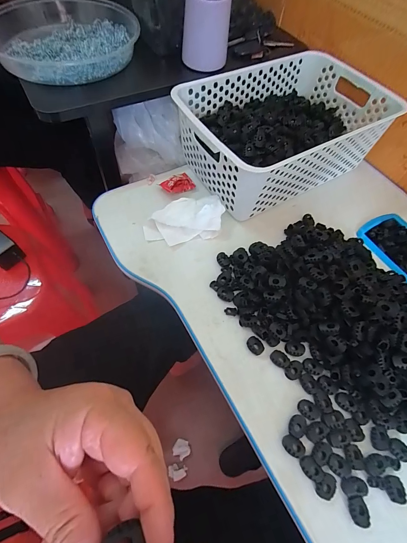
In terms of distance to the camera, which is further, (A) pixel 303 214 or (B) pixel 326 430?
(A) pixel 303 214

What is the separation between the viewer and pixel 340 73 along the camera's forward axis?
1.650ft

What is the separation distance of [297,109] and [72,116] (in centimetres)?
38.0

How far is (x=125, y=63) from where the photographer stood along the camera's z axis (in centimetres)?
45.5

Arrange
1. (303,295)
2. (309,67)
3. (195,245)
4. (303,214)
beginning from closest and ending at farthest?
(303,295) → (195,245) → (303,214) → (309,67)

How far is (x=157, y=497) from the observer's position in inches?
5.07

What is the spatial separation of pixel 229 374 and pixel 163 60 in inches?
20.50

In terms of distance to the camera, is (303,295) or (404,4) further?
(404,4)

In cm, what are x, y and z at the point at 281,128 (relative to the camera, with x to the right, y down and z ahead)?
(11.6, -21.4, 42.3)

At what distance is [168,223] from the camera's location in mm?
414

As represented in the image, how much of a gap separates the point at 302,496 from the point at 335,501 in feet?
0.098

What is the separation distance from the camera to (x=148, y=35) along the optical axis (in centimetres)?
47.9

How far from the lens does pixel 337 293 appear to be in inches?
12.99

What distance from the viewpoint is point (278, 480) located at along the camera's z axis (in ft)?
0.910

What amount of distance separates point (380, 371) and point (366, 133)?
0.329 meters

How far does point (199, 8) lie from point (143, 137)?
0.197 meters

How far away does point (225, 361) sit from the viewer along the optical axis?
33.0 centimetres

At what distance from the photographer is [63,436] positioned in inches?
5.53

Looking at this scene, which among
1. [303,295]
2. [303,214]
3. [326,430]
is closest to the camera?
[326,430]

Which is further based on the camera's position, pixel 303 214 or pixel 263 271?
pixel 303 214

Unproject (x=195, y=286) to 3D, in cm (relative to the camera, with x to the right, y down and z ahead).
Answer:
(-1.2, 1.9, 37.3)

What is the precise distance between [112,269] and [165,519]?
1.131 meters

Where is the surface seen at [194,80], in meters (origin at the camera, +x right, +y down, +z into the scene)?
(-0.014, -0.289, 0.425)
